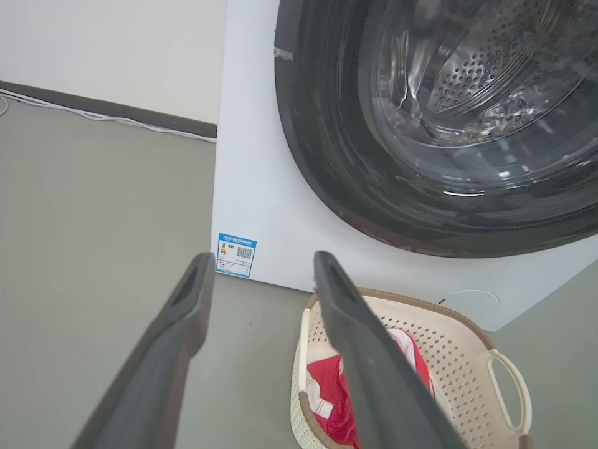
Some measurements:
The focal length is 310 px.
[INFO] closest between the point at <542, 316> and the point at <521, 257>: The point at <521, 257>
[INFO] the point at <28, 96> depth estimate: 93.3 centimeters
[INFO] the basket located at <459, 348> camera range: 50.4 centimeters
[INFO] measured distance the basket located at <459, 348> to the point at <542, 316>: 37.1 centimeters
[INFO] closer: the point at <332, 178> or the point at <264, 30>: The point at <264, 30>
